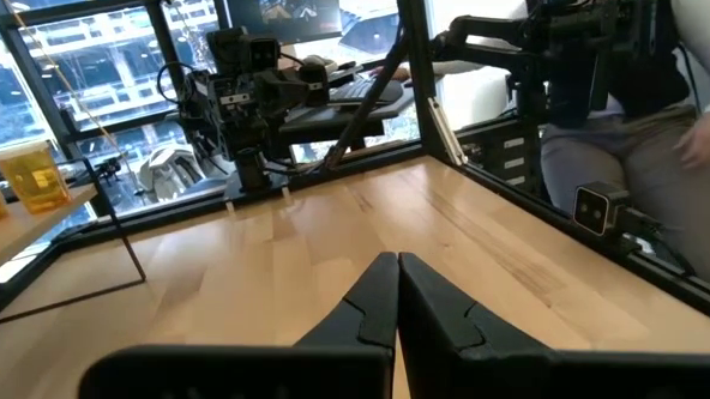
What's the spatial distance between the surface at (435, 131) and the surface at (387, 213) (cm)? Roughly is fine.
27

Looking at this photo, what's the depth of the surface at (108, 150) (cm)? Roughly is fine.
304

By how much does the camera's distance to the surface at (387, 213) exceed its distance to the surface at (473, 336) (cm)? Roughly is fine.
51

